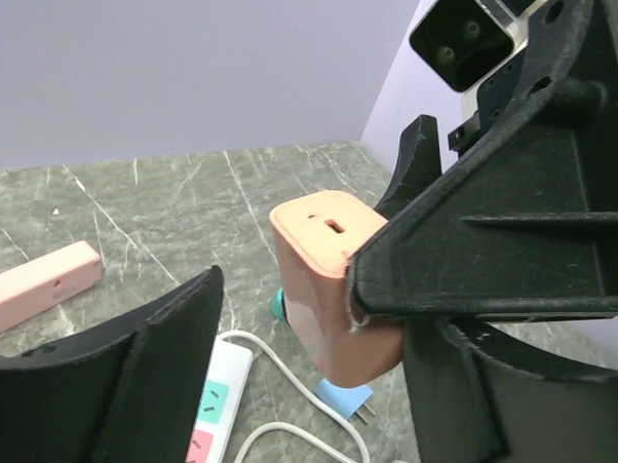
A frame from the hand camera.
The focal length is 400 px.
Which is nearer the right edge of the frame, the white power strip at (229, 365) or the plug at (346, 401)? The plug.
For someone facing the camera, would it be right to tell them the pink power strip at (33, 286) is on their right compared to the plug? Yes.
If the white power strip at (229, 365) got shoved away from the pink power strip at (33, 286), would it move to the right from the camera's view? Yes.
